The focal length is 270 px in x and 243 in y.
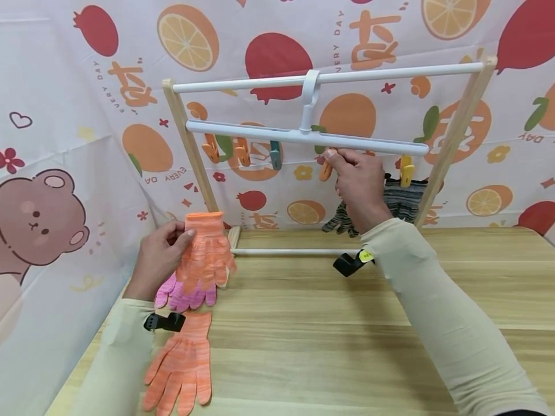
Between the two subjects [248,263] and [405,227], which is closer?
[405,227]

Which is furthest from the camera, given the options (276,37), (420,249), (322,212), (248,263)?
(322,212)

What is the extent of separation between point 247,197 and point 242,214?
0.075 meters

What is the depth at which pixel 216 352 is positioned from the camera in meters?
0.489

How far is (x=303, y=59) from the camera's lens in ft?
1.501

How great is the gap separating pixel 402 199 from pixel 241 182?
34.8 cm

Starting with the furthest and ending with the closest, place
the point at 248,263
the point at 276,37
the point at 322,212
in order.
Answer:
the point at 322,212 → the point at 248,263 → the point at 276,37

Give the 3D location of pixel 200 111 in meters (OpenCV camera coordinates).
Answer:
(-0.150, -0.208, 0.523)

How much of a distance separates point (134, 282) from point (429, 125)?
61.4 centimetres

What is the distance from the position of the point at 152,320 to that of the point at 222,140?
391 millimetres

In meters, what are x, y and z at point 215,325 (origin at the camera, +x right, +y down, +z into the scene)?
(-0.121, 0.256, 0.531)

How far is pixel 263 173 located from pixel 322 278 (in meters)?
0.300

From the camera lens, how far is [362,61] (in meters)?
0.464

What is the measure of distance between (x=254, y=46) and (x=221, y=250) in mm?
396

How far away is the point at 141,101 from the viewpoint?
0.516 meters

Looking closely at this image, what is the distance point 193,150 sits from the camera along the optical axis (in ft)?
1.501

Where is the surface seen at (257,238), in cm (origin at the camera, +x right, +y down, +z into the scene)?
(-5.6, 9.5, 75.4)

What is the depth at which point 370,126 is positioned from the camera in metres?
0.570

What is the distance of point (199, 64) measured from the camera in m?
0.471

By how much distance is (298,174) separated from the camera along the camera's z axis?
0.629m

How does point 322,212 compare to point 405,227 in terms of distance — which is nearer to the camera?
point 405,227

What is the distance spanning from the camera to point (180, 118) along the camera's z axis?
0.414 m

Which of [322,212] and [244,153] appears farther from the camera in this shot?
[322,212]
